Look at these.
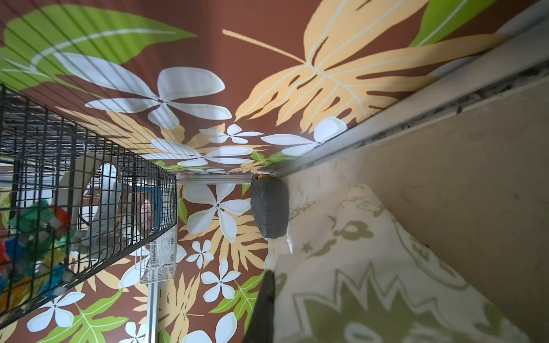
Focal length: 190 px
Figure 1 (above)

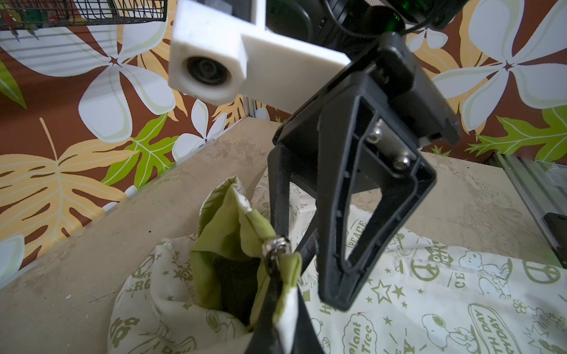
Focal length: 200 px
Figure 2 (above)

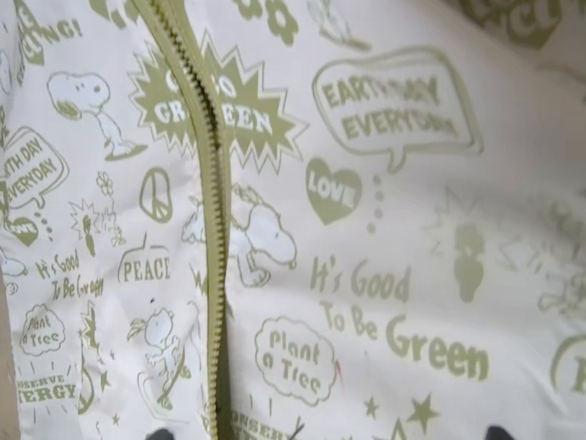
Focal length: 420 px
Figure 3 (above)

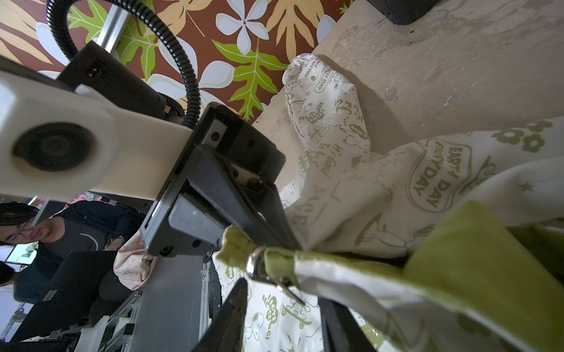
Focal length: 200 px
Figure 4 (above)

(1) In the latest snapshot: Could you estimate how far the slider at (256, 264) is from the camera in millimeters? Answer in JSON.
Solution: {"estimate_mm": 78}
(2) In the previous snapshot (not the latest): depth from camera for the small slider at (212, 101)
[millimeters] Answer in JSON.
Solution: {"estimate_mm": 208}
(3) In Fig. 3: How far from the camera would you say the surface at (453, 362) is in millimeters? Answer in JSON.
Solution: {"estimate_mm": 147}
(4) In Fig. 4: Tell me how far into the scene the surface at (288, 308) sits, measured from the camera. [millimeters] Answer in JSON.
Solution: {"estimate_mm": 283}
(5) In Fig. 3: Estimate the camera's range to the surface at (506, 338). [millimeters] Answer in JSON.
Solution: {"estimate_mm": 135}
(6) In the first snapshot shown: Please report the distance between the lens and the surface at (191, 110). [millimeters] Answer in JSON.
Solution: {"estimate_mm": 221}
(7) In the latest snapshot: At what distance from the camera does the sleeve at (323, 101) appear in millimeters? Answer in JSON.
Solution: {"estimate_mm": 412}
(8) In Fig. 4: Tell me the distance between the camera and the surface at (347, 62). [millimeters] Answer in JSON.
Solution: {"estimate_mm": 442}
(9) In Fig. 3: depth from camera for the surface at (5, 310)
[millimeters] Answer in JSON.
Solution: {"estimate_mm": 424}
